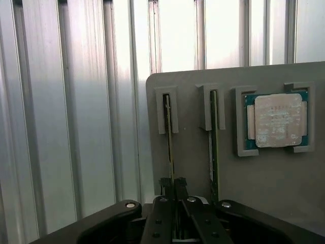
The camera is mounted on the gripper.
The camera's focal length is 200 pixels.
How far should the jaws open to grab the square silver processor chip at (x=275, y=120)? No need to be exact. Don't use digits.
Forty-three millimetres

